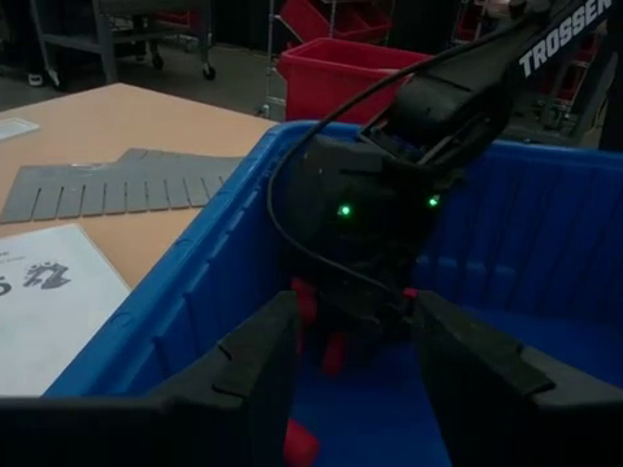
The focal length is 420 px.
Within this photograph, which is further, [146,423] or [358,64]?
[358,64]

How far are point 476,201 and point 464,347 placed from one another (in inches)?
13.15

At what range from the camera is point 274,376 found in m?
0.075

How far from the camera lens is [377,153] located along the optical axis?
0.986 feet

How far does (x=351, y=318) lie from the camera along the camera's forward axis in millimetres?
315

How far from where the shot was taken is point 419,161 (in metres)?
0.297

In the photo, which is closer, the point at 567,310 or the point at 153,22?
the point at 567,310

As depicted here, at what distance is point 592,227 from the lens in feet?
1.223

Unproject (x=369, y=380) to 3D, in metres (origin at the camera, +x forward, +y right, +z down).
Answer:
(0.381, 0.053, 0.135)

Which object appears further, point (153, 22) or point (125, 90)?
point (153, 22)

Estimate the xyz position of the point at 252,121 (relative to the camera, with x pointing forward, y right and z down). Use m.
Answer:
(1.051, -0.147, -0.279)

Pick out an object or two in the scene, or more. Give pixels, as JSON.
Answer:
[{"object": "blue bin", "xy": [201, 292]}]

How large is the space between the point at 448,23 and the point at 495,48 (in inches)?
143.05

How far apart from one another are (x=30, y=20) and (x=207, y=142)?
3198 millimetres

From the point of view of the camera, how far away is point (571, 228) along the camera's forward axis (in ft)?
1.234

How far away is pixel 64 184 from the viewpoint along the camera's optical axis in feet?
2.281

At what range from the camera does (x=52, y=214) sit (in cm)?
61.9

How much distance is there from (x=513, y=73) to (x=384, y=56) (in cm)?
115.5
